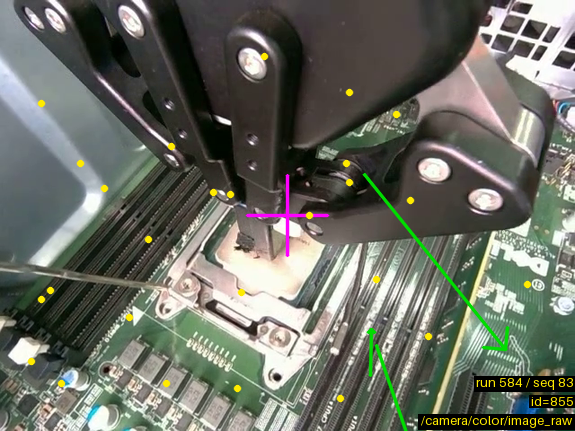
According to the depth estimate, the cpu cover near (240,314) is 14.9cm from the camera.
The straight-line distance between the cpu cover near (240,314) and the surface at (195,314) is 2.2cm.
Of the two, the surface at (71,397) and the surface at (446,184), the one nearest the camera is the surface at (446,184).
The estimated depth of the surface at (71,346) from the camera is 14.1cm.
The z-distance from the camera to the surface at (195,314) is 15.6cm.
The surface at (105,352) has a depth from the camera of 14.9cm.
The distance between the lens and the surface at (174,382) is 13.6cm.
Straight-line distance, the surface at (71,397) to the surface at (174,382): 4.3cm.
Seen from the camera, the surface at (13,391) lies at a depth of 14.3cm.
